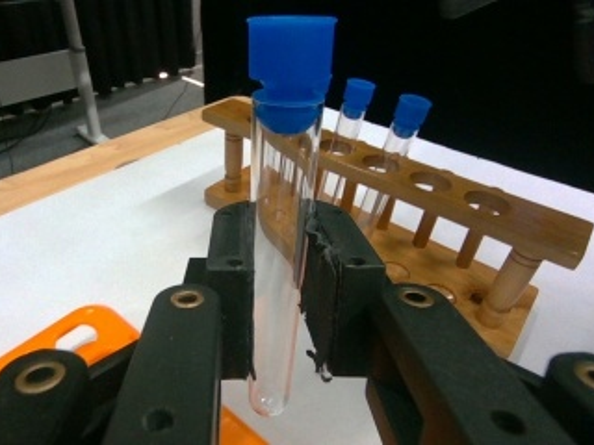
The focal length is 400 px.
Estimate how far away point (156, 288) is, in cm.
27.2
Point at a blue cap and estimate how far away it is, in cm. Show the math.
Pixel: (413, 106)
Edges: (399, 133), (417, 97)
Size in pixels = sqrt((417 - 399)^2 + (133 - 97)^2) = 40 px
True size ≈ 2.0 cm
Distance from the camera = focal length * true size / size in pixels = 400 * 2.0 / 40 = 20.0 cm
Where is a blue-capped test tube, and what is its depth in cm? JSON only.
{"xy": [290, 60], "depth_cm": 5.9}
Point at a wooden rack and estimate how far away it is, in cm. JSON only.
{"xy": [492, 293], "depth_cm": 22.3}
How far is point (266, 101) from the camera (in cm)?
6.5
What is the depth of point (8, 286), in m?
0.271
